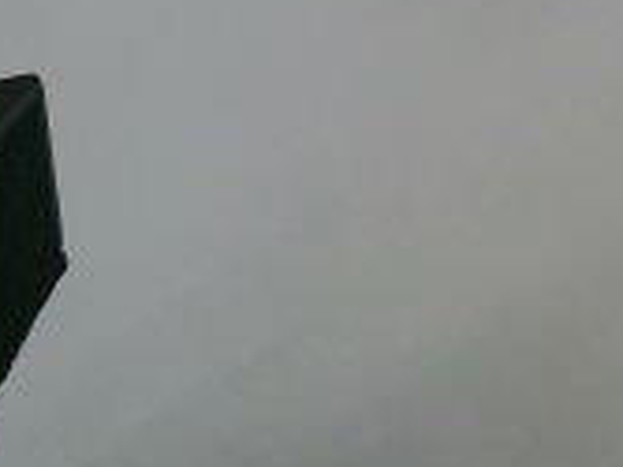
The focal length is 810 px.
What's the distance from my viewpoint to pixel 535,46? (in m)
~0.246 m.
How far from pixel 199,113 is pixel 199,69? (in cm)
~2.1 cm.
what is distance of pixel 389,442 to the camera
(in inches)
~6.8 in.
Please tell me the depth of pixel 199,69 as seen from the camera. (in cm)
~25.5 cm.
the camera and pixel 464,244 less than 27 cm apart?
Yes.
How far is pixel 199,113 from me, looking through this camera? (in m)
~0.241 m.
